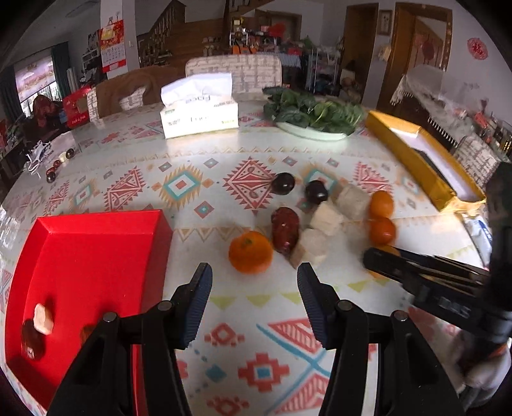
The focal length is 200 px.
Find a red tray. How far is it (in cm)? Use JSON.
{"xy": [96, 243], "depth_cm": 17.2}
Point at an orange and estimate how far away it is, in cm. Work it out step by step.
Position in the image: (250, 251)
Endpoints: (228, 252), (273, 252)
Size in the image = 273 − 228 = 45 px
Actual size ≈ 3.6 cm
Distance = focal length × actual size ÷ size in the image = 200 × 3.6 ÷ 45 = 16.0 cm
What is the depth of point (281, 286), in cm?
16.0
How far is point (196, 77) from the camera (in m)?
0.283
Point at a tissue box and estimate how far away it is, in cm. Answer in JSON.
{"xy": [200, 109], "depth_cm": 29.5}
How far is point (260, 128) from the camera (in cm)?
35.2
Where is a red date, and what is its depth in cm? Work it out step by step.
Position in the image: (284, 229)
Endpoints: (285, 206), (285, 256)
Size in the image = 256 − 206 = 50 px
Actual size ≈ 4.6 cm
Distance = focal length × actual size ÷ size in the image = 200 × 4.6 ÷ 50 = 18.4 cm
